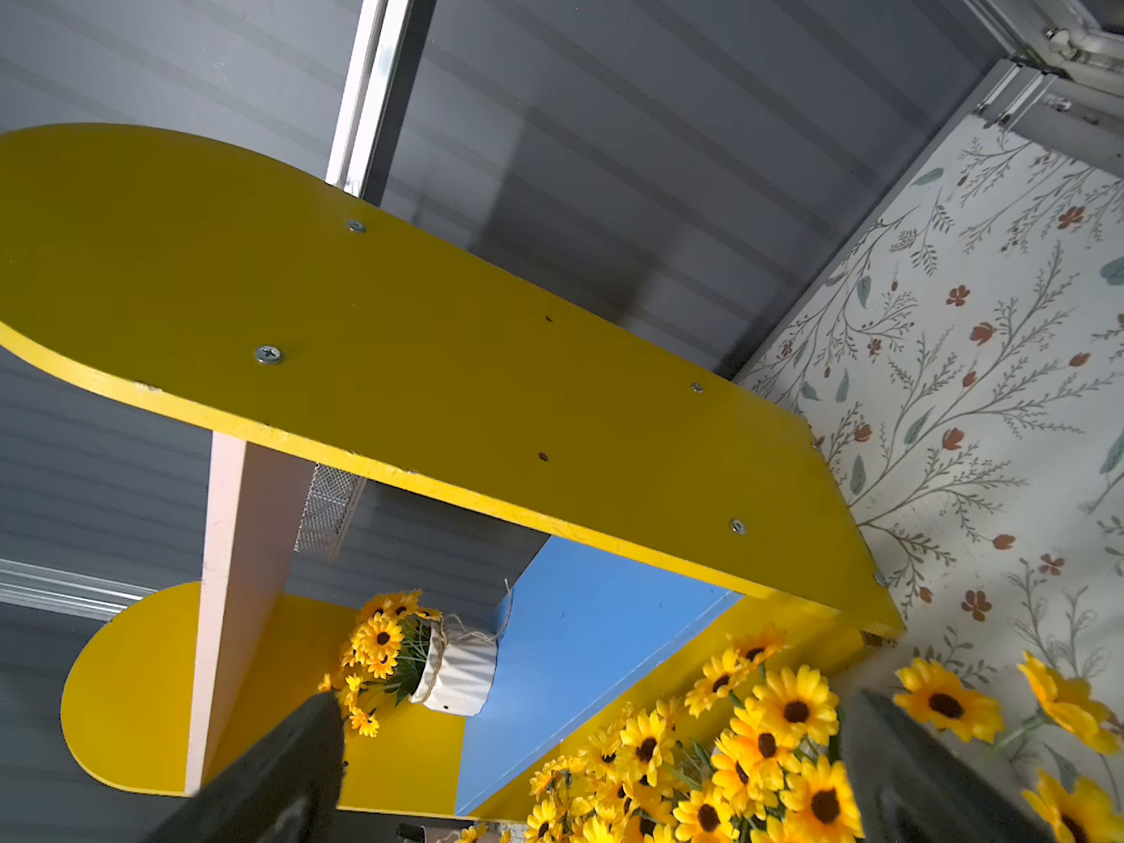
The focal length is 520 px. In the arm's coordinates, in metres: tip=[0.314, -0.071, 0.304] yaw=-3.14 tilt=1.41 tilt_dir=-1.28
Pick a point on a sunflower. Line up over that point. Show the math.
Sunflower: at (940, 703)
Going straight down, the gripper lands at: (1109, 832)
Offset right in the image: about -0.040 m
Offset up in the image: about 0.047 m
Image right, in the arm's axes = (cos(yaw), sin(yaw)) = (cos(-3.14), sin(-3.14)) = (-1.000, -0.002)
Image up, in the arm's axes = (-sin(yaw), cos(yaw)) = (0.002, -1.000)
Move = offset right * image right + offset up * image up = -0.040 * (-1.000, -0.002) + 0.047 * (0.002, -1.000) = (0.040, -0.047) m
Goal = tip + move = (0.314, -0.071) + (0.040, -0.047) = (0.354, -0.118) m
Distance to move = sqrt(0.040^2 + (-0.047)^2) = 0.062 m
Lined up to begin with (within 0.02 m)? 0.062 >= 0.02, so no
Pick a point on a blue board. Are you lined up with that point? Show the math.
Blue board: at (607, 614)
Going straight down, the gripper lands at: (1109, 832)
Offset right in the image: about -0.260 m
Offset up in the image: about 0.166 m
Image right, in the arm's axes = (cos(yaw), sin(yaw)) = (cos(-3.14), sin(-3.14)) = (-1.000, -0.002)
Image up, in the arm's axes = (-sin(yaw), cos(yaw)) = (0.002, -1.000)
Move = offset right * image right + offset up * image up = -0.260 * (-1.000, -0.002) + 0.166 * (0.002, -1.000) = (0.260, -0.165) m
Goal = tip + move = (0.314, -0.071) + (0.260, -0.165) = (0.574, -0.236) m
Distance to move = sqrt(0.260^2 + (-0.165)^2) = 0.308 m
Lined up (within 0.02 m)? 0.308 >= 0.02, so no
